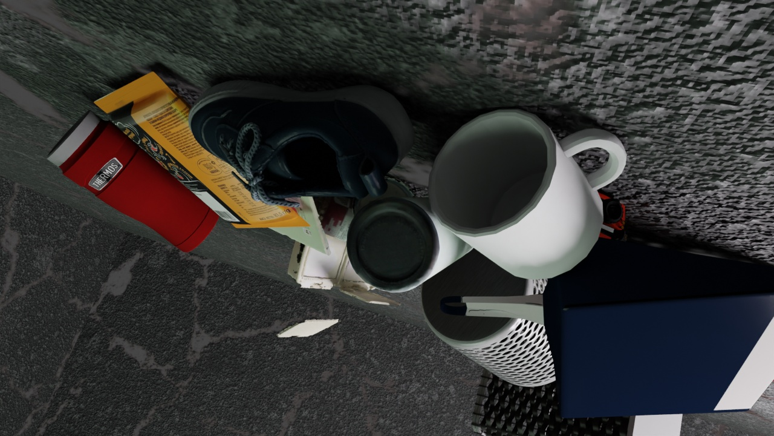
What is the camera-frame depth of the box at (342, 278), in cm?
77.7
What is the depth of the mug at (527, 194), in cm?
38.1
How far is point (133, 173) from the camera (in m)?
0.68
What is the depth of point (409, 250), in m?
0.45
